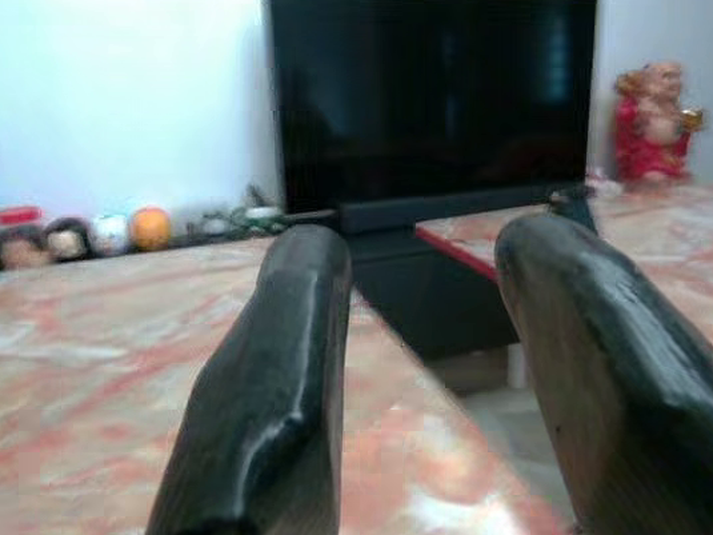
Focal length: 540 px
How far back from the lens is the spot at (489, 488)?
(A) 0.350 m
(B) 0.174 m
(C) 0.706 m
A
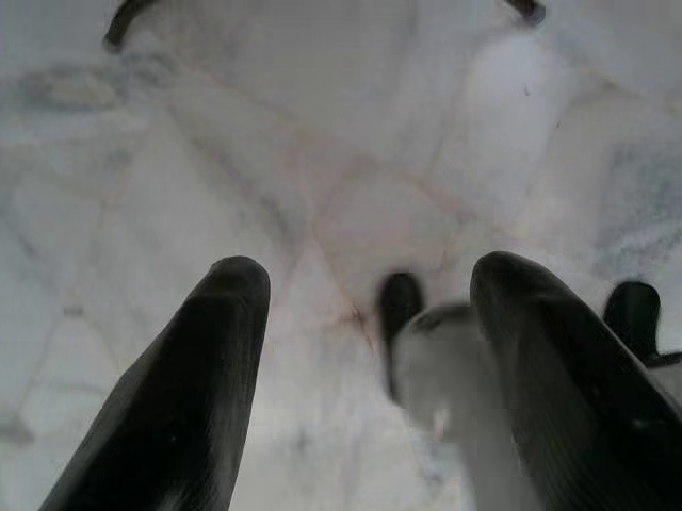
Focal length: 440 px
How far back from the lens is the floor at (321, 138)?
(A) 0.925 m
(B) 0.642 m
B
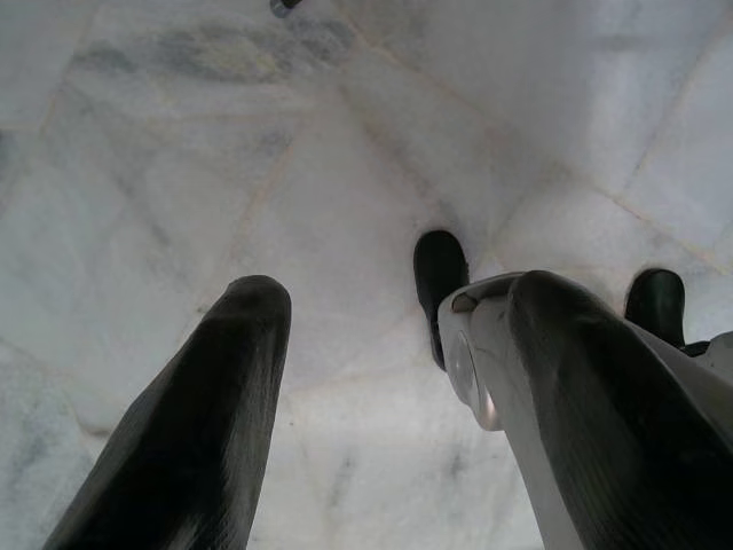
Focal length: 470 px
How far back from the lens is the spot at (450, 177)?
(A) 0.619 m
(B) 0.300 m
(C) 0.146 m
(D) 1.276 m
A
